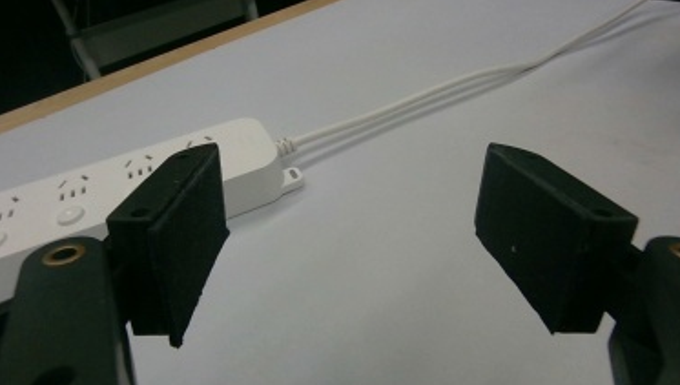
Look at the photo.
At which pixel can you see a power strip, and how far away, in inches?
x=110, y=196, 9.4 inches
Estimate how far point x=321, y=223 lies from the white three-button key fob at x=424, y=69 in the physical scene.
Can't see any white three-button key fob
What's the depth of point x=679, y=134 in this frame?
11.6 inches
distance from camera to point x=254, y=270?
9.1 inches
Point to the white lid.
No white lid visible
